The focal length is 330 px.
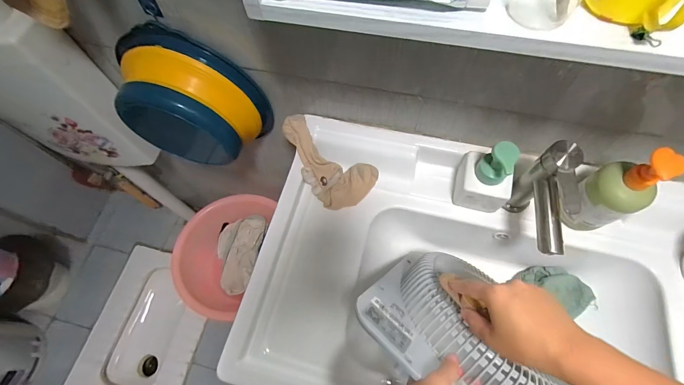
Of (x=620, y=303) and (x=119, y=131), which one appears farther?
(x=119, y=131)

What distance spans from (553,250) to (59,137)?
3.338 ft

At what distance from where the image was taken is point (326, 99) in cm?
59.3

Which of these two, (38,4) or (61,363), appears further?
(61,363)

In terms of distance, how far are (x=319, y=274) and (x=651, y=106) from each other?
2.257ft

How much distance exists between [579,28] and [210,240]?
1025mm

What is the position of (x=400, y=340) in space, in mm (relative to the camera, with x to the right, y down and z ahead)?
(69, 173, 384)

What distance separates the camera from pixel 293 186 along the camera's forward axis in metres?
0.600

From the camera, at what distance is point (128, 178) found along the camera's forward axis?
1.124 m

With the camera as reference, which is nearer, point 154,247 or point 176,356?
point 176,356

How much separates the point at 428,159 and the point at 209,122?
0.403 meters

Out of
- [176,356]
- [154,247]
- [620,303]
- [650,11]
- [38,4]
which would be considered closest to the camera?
[650,11]

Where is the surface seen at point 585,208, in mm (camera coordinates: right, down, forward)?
(366, 24, 493)

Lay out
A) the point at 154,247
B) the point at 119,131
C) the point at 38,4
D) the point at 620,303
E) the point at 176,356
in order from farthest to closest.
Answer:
1. the point at 154,247
2. the point at 176,356
3. the point at 119,131
4. the point at 620,303
5. the point at 38,4

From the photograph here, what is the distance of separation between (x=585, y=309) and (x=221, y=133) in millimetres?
730

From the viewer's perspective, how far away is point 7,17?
52.2 cm

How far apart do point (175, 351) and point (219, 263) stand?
43.1 cm

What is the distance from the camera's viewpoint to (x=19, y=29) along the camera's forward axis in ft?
1.710

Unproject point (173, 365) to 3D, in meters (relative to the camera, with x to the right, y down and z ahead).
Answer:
(-0.600, 0.617, 1.169)

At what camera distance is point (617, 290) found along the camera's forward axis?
0.563 meters

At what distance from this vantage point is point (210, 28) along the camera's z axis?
0.499 m

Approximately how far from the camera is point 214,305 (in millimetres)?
1027

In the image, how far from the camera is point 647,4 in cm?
24.8
